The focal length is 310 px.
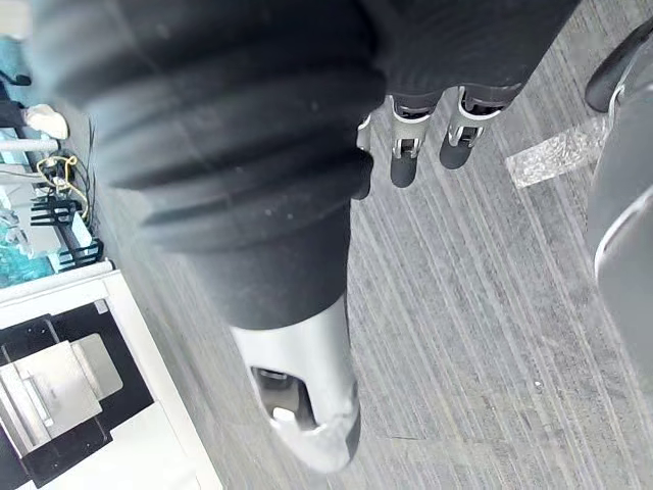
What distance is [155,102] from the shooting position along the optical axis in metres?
0.05

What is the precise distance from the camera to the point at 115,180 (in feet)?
0.19

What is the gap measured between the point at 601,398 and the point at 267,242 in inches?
27.75

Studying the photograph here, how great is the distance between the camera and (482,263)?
559 mm

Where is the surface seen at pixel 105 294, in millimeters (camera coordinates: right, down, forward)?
(-1090, 190, 1579)

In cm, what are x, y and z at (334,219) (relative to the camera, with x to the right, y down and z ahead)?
(0.3, -0.8, 6.7)

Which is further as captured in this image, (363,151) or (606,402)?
(606,402)

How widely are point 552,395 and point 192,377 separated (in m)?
1.22

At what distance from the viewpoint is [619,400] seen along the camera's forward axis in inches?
19.61

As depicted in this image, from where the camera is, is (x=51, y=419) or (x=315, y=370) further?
(x=51, y=419)

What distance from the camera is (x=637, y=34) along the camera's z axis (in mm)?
376

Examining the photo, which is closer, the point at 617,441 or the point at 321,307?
the point at 321,307

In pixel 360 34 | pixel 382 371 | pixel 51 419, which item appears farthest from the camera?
pixel 51 419

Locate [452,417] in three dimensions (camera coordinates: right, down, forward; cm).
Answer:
(29.3, 35.0, 67.9)

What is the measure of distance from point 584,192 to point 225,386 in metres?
1.17

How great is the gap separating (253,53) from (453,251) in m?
0.59

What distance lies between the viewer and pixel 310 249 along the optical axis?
0.06 m

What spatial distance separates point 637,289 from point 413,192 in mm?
473

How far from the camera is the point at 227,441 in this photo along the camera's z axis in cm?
127.7

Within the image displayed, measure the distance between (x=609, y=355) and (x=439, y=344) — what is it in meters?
0.27

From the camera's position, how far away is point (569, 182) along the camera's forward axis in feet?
1.52

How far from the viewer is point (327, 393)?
7.5cm

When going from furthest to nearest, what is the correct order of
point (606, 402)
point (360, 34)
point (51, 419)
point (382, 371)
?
point (51, 419) → point (382, 371) → point (606, 402) → point (360, 34)
